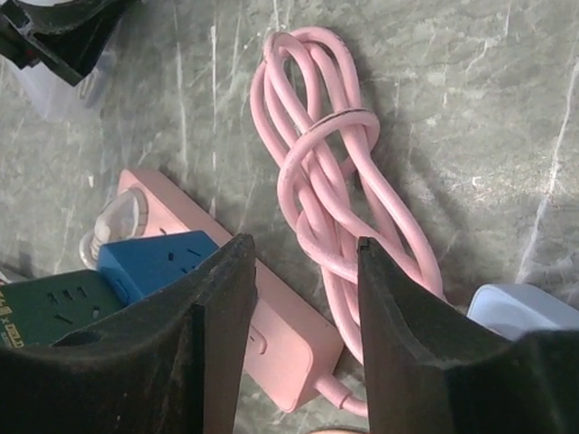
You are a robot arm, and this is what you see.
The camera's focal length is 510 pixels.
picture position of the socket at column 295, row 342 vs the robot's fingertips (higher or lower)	lower
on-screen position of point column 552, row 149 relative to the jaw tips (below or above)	above
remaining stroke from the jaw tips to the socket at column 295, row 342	19 millimetres
